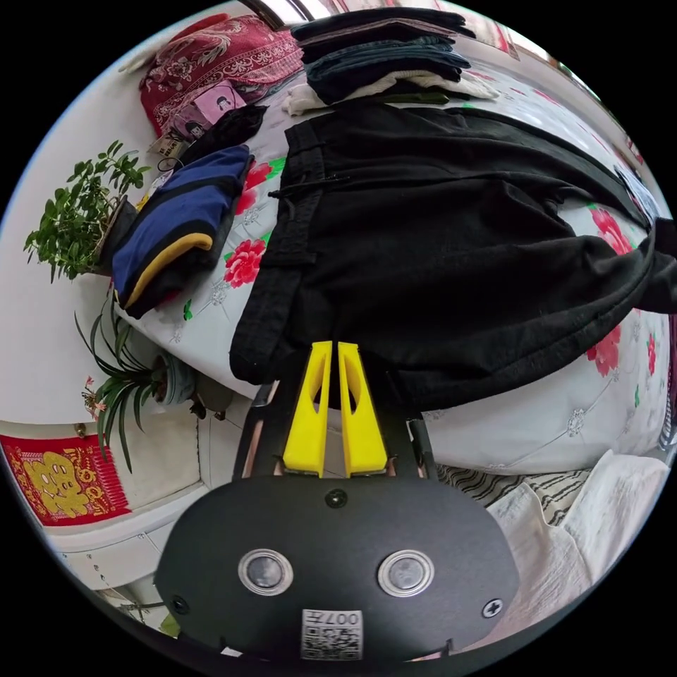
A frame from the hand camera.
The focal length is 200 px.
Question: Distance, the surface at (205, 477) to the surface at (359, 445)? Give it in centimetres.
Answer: About 237.9 centimetres apart.

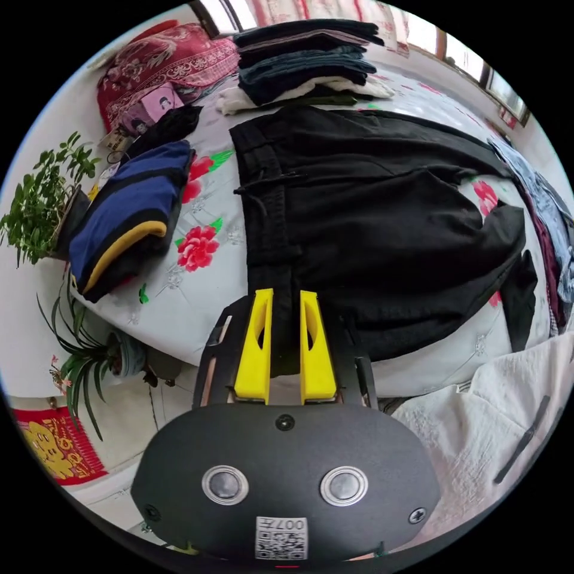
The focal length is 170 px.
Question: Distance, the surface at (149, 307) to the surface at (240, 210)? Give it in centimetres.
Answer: About 23.1 centimetres apart.

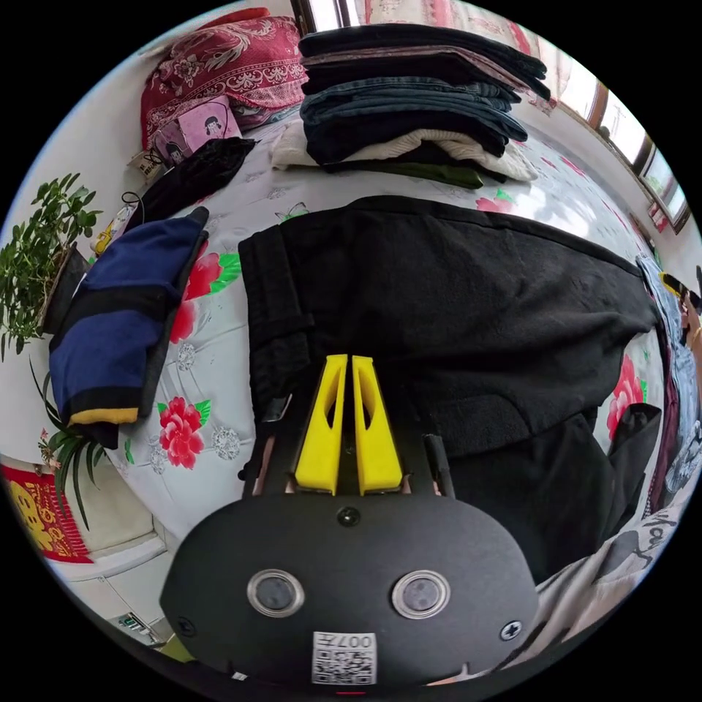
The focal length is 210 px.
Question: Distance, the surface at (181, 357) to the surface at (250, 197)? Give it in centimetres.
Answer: About 29.3 centimetres apart.

